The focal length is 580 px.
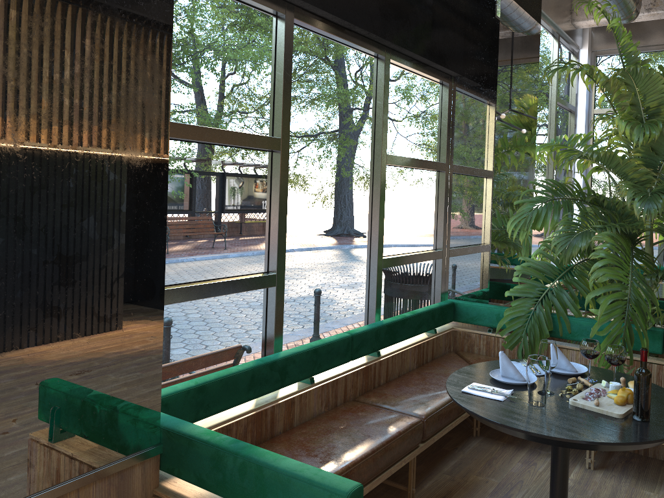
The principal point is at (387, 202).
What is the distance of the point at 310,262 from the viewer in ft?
10.8

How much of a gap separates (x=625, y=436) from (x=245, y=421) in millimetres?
1625

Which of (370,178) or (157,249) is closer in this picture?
(157,249)

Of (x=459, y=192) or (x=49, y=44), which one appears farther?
(x=459, y=192)

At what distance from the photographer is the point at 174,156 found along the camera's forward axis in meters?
2.48

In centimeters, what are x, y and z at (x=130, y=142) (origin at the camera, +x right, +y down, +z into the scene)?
(-81, -19, 182)

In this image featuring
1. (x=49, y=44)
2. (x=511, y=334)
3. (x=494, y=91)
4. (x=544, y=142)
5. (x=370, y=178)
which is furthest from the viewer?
(x=544, y=142)

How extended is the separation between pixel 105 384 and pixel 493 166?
10.8 feet

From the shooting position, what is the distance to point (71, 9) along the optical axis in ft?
5.40

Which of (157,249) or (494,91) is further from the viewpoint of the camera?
(494,91)

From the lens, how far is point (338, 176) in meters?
3.50

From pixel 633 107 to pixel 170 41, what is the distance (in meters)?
3.68

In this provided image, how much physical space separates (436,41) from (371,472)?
9.50ft

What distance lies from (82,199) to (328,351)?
69.2 inches

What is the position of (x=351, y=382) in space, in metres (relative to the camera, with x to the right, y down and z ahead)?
(-0.20, 1.04, 3.35)

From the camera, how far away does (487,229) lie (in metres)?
4.49

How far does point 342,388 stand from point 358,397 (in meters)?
0.14

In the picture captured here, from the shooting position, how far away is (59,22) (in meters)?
1.62

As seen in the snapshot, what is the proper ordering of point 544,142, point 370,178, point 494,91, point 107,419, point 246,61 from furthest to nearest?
point 544,142, point 494,91, point 370,178, point 246,61, point 107,419

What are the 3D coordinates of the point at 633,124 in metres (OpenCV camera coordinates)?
(1.80, -0.57, 4.20)

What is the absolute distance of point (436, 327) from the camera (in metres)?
4.24

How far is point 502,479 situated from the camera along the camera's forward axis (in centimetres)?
340

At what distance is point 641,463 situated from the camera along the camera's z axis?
3665 mm
